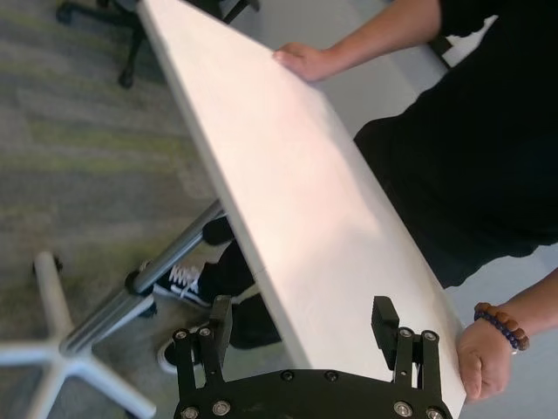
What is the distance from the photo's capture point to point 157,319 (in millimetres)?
1034

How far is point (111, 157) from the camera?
124.7 cm

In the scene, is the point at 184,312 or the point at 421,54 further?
the point at 421,54

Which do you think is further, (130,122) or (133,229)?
(130,122)

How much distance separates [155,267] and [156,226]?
2.421ft

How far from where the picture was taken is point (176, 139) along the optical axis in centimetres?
156.5

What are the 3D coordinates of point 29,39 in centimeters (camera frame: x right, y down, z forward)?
(-94.2, -64.7, 128.5)

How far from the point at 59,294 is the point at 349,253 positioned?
0.735m

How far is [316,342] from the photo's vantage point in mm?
277

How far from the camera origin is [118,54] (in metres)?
1.608

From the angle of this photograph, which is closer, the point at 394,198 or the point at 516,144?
the point at 516,144

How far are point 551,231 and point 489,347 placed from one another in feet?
0.888

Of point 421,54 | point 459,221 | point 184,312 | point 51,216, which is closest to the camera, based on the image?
point 459,221

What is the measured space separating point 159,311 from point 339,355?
2.925ft

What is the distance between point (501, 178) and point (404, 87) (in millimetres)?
877

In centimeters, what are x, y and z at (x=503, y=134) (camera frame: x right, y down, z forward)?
(33.8, -11.5, 51.2)

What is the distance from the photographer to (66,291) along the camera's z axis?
0.901 metres

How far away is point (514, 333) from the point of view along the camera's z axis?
1.459 feet

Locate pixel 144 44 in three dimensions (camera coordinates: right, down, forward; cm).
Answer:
(-70.9, -87.6, 179.7)

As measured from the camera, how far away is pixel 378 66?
1347 millimetres

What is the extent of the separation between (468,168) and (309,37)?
1.193 meters

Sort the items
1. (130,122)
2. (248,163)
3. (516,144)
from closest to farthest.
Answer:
(248,163) → (516,144) → (130,122)

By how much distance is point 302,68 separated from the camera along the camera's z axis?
60.6 cm
